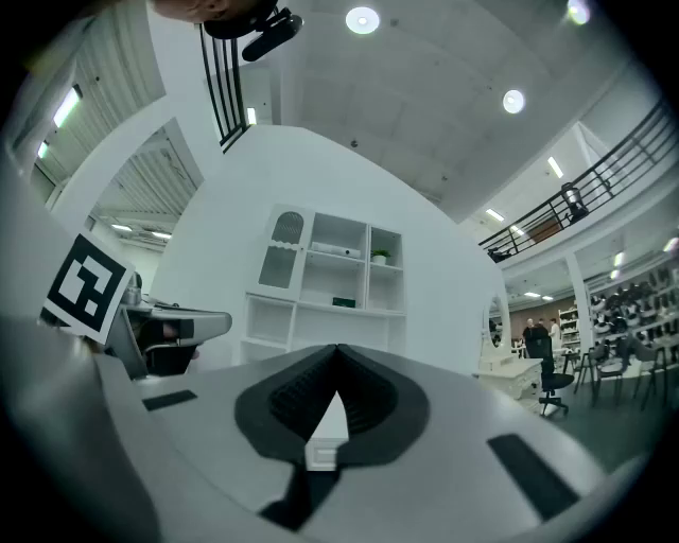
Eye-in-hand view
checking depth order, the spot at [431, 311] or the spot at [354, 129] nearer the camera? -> The spot at [431, 311].
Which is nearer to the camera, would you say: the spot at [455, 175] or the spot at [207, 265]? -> The spot at [207, 265].
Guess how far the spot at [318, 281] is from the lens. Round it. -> ~117 cm.
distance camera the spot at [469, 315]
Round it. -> ~135 cm.
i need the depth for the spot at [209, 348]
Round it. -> ~80 cm.
